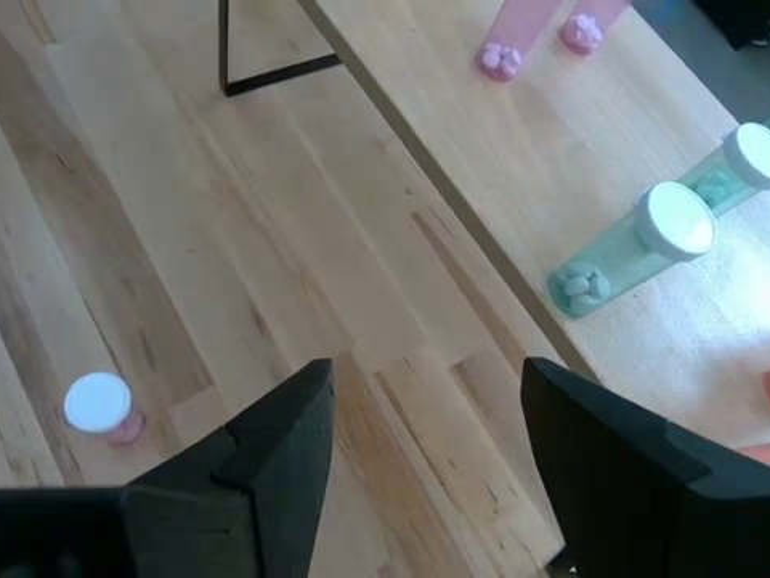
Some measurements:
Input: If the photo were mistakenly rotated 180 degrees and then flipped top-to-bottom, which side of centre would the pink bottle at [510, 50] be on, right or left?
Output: left
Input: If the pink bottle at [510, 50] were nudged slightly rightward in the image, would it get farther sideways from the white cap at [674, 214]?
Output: no
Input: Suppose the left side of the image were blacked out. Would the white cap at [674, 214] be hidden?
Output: no
